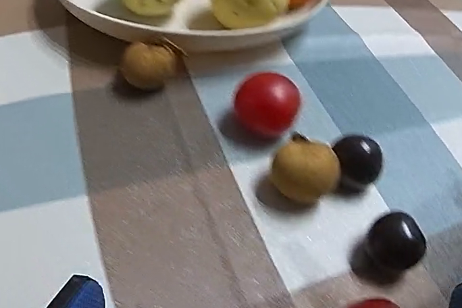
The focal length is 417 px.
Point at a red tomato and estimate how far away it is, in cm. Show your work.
Position in the image: (266, 103)
Opposite edges: (250, 136), (281, 74)
Size in the image = sqrt((281 - 250)**2 + (136 - 74)**2) = 69 px
Actual size ~ 3.9 cm
Depth = focal length * actual size / size in the image = 417 * 3.9 / 69 = 23.6 cm
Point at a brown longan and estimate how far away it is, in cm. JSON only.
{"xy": [150, 64], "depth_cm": 22.9}
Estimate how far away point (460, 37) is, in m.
0.402
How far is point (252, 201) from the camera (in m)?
0.214
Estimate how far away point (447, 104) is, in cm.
31.4
